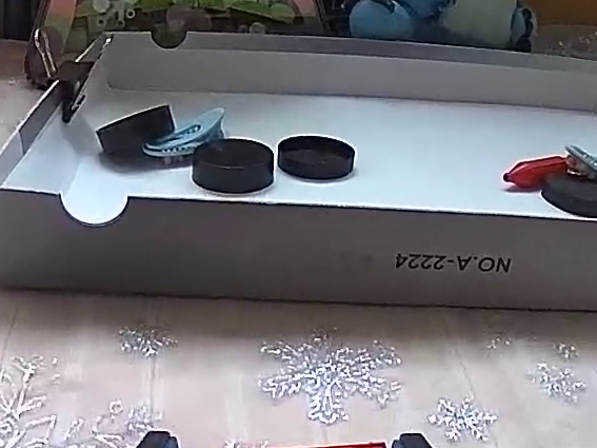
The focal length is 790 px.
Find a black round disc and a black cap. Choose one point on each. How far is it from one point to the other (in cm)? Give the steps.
Black round disc: pixel (227, 166), depth ≈ 31.4 cm
Black cap: pixel (122, 137), depth ≈ 33.3 cm
Offset in the image plane ≈ 5.0 cm
Depth offset = 33.3 − 31.4 = 1.9 cm
Straight-line distance = √(offset in the image plane² + depth offset²) = √(5.0² + 1.9²) = 5.3 cm
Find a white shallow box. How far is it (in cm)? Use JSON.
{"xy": [426, 222], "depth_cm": 23.7}
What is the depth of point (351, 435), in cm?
20.0
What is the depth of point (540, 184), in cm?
34.6
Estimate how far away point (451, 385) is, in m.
0.219
